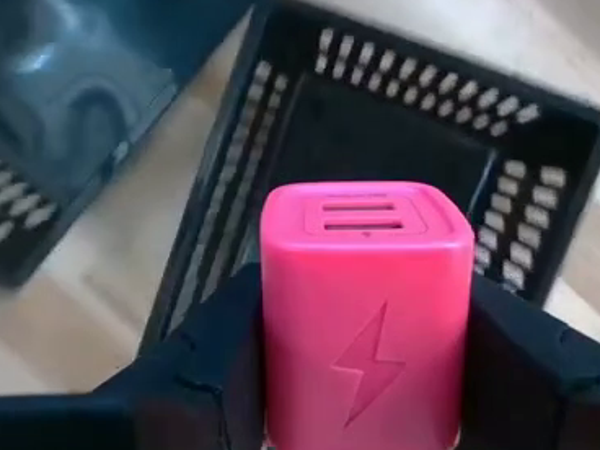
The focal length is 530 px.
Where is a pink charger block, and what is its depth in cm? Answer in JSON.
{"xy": [369, 242], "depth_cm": 7.5}
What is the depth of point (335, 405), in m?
0.080
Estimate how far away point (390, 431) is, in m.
0.082
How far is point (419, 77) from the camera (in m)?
0.172
